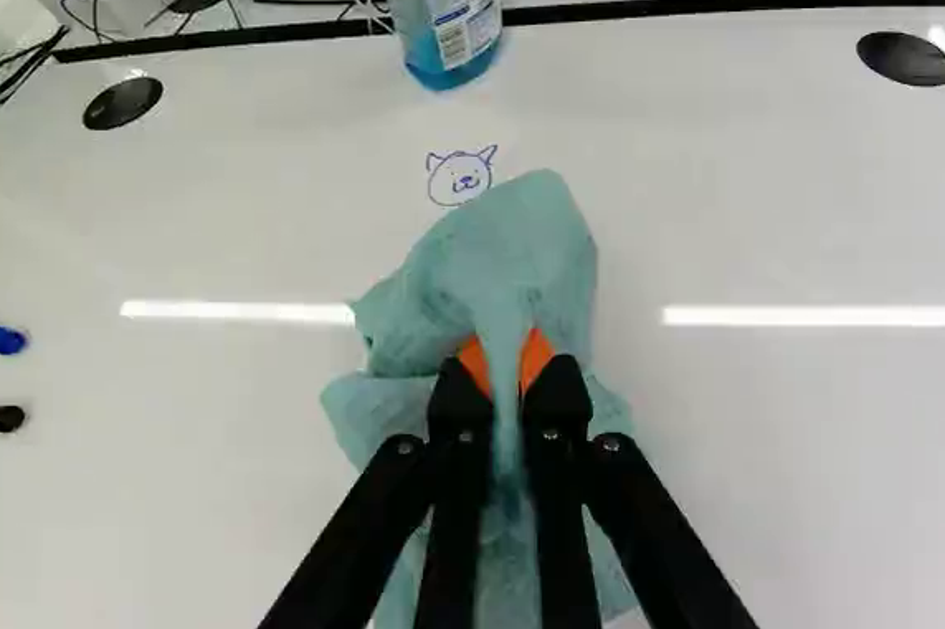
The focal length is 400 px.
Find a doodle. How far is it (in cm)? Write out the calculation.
Location: (461, 175)
Edges: (428, 180), (491, 173)
Apparent size = √((491 − 428)² + (180 − 173)²) = 63 px
True size ≈ 5.4 cm
Depth = focal length × true size / apparent size = 400 × 5.4 / 63 = 34.3 cm
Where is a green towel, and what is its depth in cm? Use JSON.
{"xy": [506, 266], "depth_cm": 15.1}
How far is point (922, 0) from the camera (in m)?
0.422
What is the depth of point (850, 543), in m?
0.197
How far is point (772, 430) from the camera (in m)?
0.226
